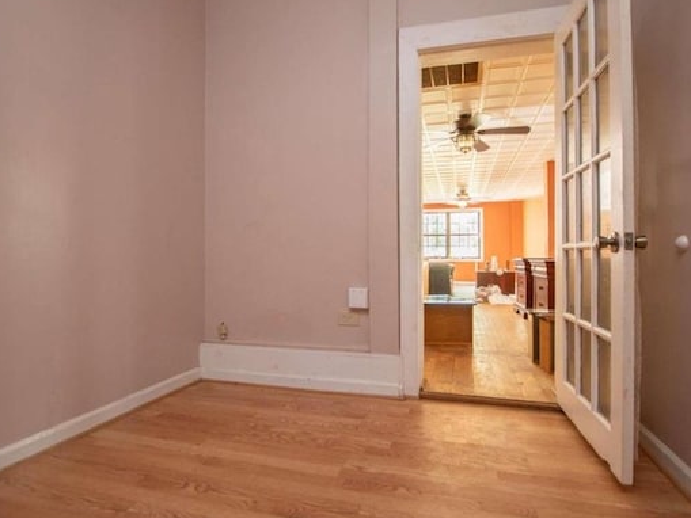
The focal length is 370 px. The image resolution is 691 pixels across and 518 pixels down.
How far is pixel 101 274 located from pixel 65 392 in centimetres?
52

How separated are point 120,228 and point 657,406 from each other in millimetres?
2486

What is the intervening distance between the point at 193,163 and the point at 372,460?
1.96 metres

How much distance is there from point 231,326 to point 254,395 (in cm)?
49

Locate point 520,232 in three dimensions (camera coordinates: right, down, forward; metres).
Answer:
(4.92, -0.75, 10.36)

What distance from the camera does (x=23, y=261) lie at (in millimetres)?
1476

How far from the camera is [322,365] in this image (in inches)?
88.0

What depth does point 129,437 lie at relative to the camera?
1656 millimetres

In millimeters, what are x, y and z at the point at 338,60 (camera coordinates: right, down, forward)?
(-39, -1187, 2217)

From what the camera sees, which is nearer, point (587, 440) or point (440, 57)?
point (587, 440)

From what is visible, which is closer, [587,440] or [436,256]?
[587,440]

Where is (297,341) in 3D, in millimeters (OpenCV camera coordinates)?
(-289, 502, 2305)

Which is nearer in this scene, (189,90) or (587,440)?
(587,440)

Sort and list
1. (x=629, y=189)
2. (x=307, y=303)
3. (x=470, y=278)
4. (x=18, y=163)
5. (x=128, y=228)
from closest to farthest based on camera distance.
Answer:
1. (x=629, y=189)
2. (x=18, y=163)
3. (x=128, y=228)
4. (x=307, y=303)
5. (x=470, y=278)

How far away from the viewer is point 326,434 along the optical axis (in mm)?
1666

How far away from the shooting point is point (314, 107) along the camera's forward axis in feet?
7.40

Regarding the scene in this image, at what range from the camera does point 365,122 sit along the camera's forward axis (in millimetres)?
2167

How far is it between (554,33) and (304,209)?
1.63 meters

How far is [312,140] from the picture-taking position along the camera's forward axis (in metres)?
2.26

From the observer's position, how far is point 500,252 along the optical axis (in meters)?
10.5

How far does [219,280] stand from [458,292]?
5305 millimetres

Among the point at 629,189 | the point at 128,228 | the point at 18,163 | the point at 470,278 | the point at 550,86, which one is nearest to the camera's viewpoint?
the point at 629,189

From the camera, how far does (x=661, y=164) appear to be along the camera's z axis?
4.56ft
